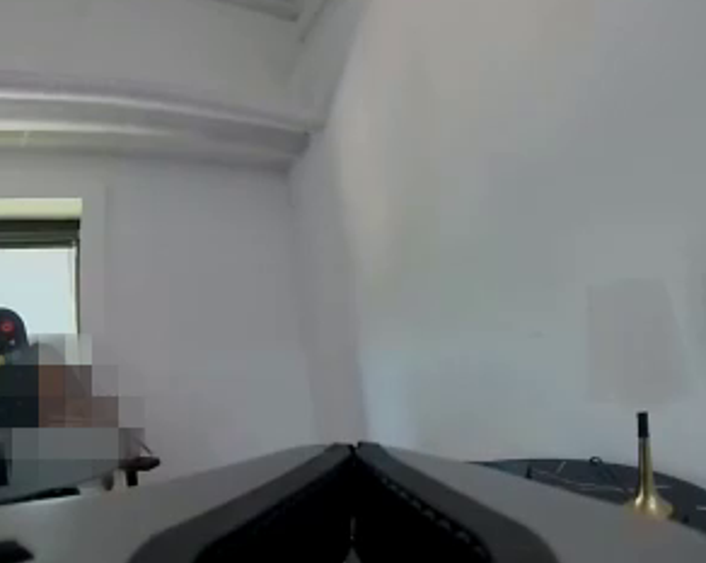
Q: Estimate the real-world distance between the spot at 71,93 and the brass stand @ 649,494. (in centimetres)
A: approx. 185.3 cm
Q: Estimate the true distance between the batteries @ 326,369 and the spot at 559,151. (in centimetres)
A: I can't tell, because I don't see any batteries.
